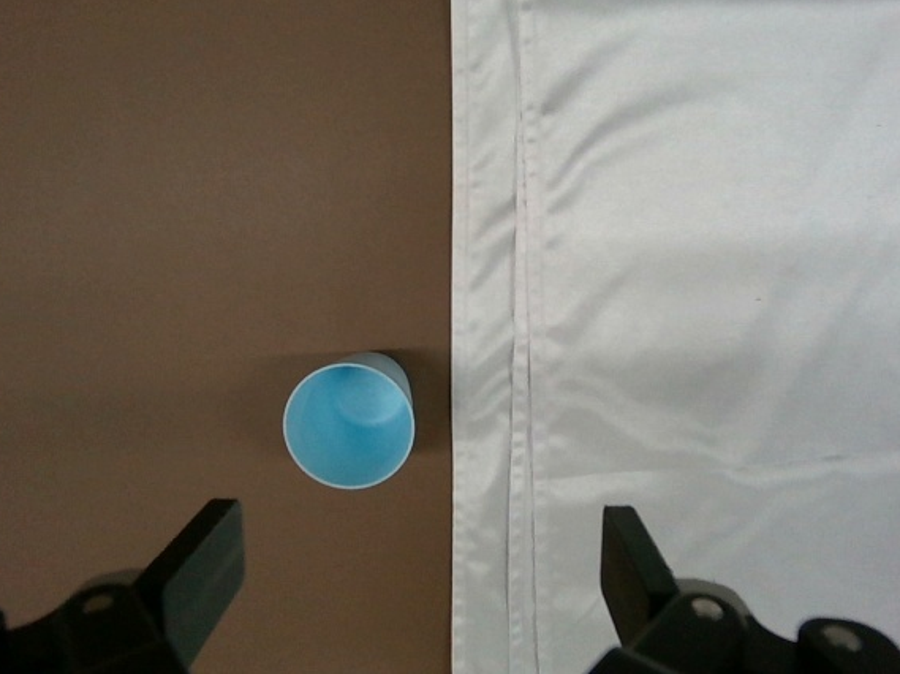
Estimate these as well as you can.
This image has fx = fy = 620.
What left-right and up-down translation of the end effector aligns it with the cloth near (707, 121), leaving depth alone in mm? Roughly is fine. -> right: 177 millimetres, up: 162 millimetres
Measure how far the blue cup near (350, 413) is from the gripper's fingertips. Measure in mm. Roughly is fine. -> 285 millimetres
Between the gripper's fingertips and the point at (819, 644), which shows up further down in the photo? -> the point at (819, 644)
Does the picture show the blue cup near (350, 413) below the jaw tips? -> no
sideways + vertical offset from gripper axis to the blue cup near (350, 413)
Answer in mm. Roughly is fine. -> left: 70 millimetres, down: 43 millimetres
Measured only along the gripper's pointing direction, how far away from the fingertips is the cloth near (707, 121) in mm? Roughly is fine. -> 265 millimetres
